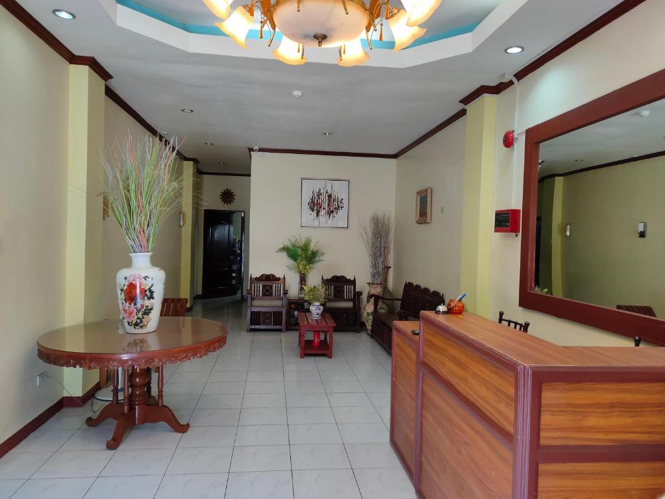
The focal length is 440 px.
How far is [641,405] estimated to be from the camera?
1436 mm

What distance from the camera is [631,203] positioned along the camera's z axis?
2473 millimetres

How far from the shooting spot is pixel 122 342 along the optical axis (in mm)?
2848

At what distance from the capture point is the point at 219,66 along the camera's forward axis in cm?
371

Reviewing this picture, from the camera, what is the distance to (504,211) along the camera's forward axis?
366 cm

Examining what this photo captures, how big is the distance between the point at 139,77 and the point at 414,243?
13.1 feet

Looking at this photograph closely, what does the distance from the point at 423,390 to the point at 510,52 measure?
250cm

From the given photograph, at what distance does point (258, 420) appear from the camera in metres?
3.48

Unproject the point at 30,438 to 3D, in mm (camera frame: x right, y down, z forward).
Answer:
(-2109, 1316, 3072)

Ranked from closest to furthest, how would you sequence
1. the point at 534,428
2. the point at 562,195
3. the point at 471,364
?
the point at 534,428 → the point at 471,364 → the point at 562,195

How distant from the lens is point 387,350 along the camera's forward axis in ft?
18.9

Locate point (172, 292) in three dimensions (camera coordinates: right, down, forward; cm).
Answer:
(-278, 74, 764)

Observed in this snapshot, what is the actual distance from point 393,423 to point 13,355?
2.61m

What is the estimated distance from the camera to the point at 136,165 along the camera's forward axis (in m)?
3.01

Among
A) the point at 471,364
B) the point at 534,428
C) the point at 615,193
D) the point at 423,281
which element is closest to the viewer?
the point at 534,428

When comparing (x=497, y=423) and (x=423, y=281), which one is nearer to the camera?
(x=497, y=423)

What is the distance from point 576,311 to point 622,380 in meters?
1.60

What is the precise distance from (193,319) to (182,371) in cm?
140

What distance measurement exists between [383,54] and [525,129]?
1.29 m

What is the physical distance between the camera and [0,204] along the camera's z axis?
2760 millimetres

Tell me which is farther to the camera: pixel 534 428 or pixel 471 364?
pixel 471 364

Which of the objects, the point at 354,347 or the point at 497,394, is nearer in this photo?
the point at 497,394

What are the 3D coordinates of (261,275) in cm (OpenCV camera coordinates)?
(-116, 42, 716)
